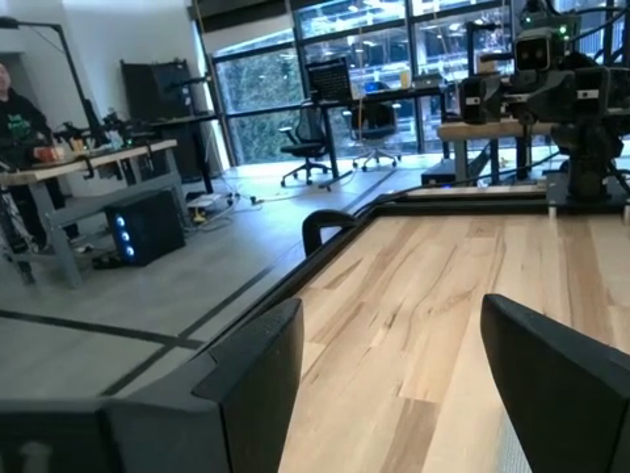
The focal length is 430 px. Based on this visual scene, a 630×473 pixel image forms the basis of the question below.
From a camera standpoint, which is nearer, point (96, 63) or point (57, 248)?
point (57, 248)

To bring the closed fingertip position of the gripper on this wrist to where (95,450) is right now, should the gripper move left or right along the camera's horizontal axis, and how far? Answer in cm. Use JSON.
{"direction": "left", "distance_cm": 3.9}

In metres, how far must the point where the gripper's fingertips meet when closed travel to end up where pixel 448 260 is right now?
0.490

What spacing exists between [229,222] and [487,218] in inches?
143.39

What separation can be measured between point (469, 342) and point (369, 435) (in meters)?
0.141

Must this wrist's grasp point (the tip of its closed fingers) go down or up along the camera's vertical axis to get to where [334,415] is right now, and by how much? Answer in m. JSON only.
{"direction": "down", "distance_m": 0.122}

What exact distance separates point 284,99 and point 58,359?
3745mm

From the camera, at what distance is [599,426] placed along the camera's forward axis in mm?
59

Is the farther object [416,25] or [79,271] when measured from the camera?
[416,25]

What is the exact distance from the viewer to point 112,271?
11.129 feet

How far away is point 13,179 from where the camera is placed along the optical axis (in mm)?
2995

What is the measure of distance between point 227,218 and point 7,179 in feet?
5.771

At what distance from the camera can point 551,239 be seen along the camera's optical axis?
569mm

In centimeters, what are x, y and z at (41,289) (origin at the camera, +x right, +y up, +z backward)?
(-198.3, -38.8, -324.3)

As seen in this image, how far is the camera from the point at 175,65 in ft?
16.028

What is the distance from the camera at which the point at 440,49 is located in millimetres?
4276

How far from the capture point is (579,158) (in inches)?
24.66

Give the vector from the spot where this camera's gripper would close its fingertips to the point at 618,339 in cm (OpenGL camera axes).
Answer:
(24.9, -7.1, -24.2)

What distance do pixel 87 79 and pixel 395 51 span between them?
3059 mm

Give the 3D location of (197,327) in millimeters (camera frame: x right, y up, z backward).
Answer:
(-613, -481, -2290)

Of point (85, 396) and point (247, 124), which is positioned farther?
point (247, 124)

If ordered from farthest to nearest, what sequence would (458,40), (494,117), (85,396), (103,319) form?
(458,40), (103,319), (85,396), (494,117)

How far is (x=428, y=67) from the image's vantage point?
435.9cm

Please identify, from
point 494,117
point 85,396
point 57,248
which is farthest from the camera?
point 57,248

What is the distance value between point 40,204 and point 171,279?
1.073 meters

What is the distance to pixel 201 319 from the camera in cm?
236.4

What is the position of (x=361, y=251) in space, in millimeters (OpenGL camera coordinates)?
(73, -24, -658)
